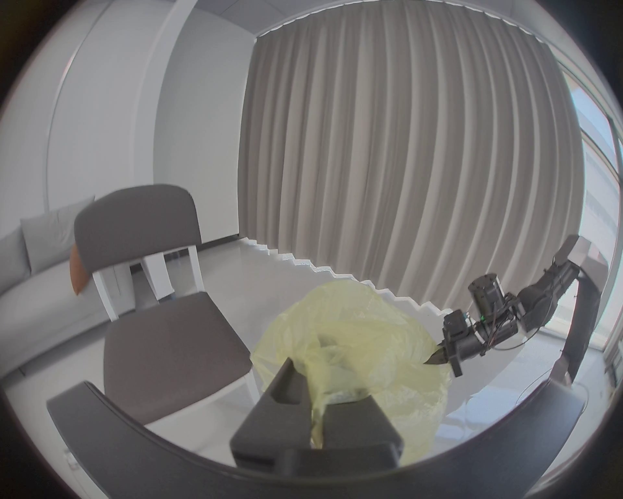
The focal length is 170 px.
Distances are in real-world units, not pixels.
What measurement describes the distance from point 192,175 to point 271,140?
35.53 inches

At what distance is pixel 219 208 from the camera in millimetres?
1849

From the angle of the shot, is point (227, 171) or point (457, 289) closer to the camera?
point (457, 289)

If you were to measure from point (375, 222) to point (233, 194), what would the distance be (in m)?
1.719

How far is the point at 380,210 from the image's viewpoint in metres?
1.240

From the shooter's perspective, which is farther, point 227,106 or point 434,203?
point 227,106

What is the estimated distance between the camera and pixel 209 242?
6.112 feet

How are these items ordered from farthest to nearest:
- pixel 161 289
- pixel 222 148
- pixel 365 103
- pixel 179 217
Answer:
pixel 222 148 → pixel 365 103 → pixel 161 289 → pixel 179 217

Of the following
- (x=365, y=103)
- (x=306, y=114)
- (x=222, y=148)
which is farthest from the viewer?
(x=222, y=148)

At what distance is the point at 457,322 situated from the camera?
0.215 meters

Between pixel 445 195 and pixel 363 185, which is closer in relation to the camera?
pixel 445 195

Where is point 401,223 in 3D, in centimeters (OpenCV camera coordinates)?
(68.0, -20.2, 116.4)

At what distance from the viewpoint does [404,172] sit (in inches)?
40.54

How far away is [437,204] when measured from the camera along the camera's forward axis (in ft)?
3.300

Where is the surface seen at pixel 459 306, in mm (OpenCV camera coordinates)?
(1184, 449, 1025)

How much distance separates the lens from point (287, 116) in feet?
4.407

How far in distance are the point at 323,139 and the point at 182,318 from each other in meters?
1.553

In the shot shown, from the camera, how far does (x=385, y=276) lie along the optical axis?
4.449ft

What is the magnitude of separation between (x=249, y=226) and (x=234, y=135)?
3.786 feet

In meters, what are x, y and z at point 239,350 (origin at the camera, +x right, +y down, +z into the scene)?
(-0.174, 0.243, 0.352)

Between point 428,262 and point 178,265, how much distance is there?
228.7cm

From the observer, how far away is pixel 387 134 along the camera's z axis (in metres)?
1.013

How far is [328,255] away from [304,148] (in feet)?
3.396
